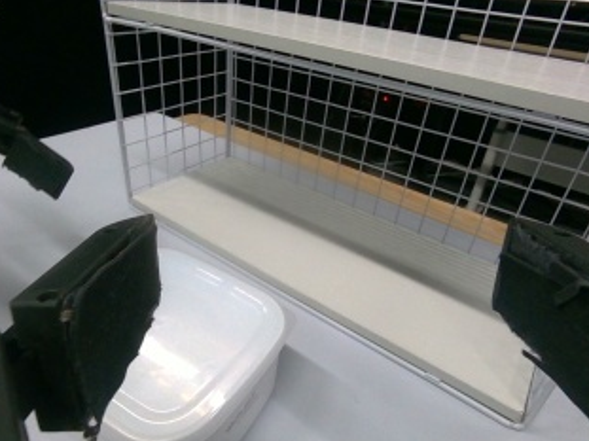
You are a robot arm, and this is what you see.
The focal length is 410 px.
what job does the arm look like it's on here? probably moving a container to or from a shelf
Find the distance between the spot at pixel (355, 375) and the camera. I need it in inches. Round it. 11 in
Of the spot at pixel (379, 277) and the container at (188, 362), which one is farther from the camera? the spot at pixel (379, 277)
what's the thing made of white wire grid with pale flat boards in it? It's a wire-frame shelf rack.
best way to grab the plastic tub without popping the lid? grip its sides, keep it level
